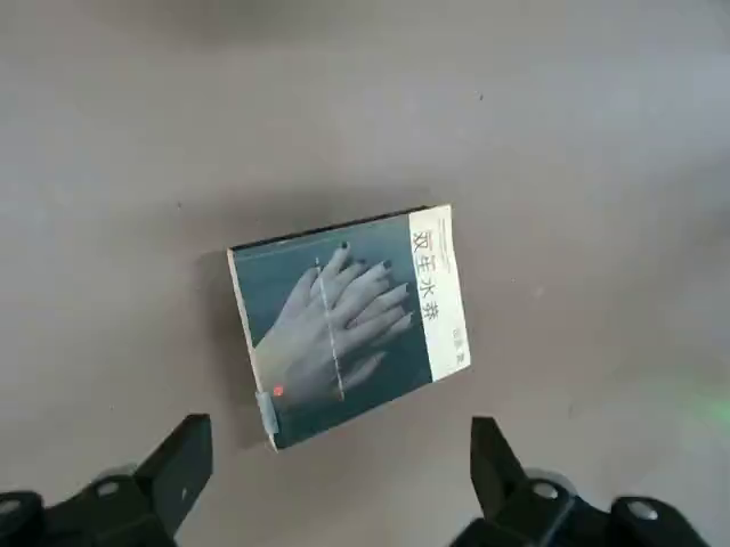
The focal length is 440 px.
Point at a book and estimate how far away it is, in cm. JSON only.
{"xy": [350, 307], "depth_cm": 37.6}
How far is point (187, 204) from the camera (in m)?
0.33
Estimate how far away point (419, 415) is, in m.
0.46
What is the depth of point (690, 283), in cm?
65.3
